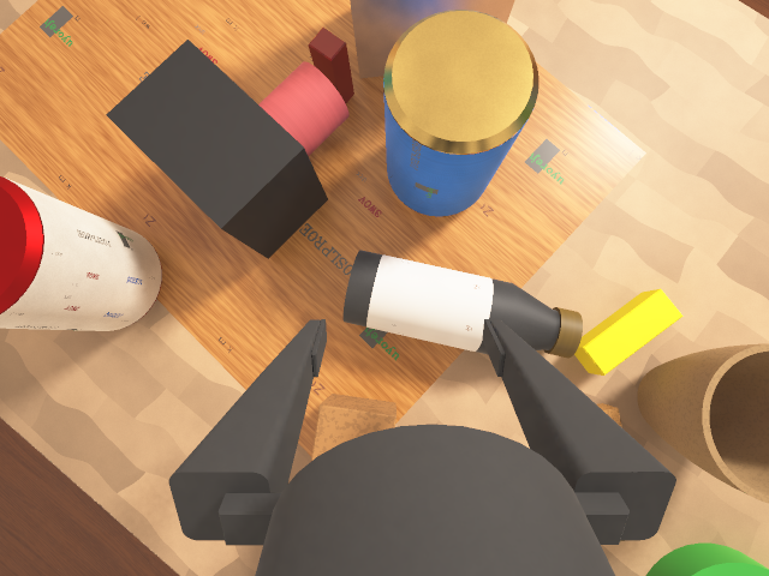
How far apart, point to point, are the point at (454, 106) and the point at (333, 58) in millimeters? approx. 107 mm
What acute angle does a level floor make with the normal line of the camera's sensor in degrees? approx. 83 deg
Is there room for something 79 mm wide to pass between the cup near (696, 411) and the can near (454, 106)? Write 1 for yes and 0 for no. 1
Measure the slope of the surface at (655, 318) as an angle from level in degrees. approx. 0 deg
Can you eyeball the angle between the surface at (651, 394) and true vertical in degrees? approx. 13 deg
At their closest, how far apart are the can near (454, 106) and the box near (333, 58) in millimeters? approx. 47 mm
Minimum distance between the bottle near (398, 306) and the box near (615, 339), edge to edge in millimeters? approx. 9 mm
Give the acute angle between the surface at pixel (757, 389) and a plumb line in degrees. approx. 12 deg
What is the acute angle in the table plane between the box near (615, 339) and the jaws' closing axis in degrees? approx. 36 deg
